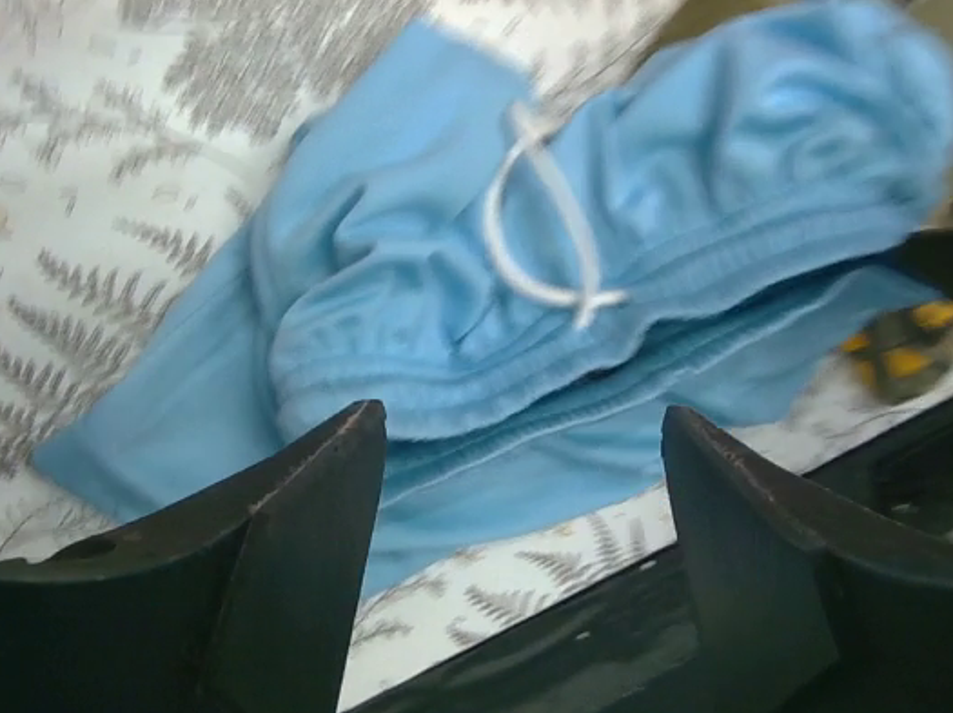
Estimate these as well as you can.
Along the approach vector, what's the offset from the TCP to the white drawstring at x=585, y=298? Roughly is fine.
126 mm.
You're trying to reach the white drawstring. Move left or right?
Right.
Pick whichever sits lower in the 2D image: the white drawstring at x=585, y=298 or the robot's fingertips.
The robot's fingertips.
